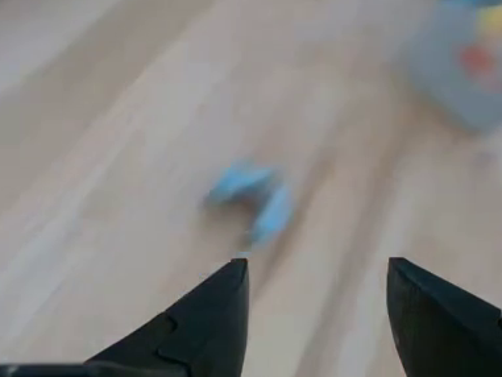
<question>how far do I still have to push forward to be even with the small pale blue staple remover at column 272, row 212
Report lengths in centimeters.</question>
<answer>~19 cm.</answer>
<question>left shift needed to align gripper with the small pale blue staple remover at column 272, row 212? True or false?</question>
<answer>True.</answer>
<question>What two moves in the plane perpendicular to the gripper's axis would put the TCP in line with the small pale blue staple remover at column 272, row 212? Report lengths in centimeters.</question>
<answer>1 cm left, then 6 cm down.</answer>
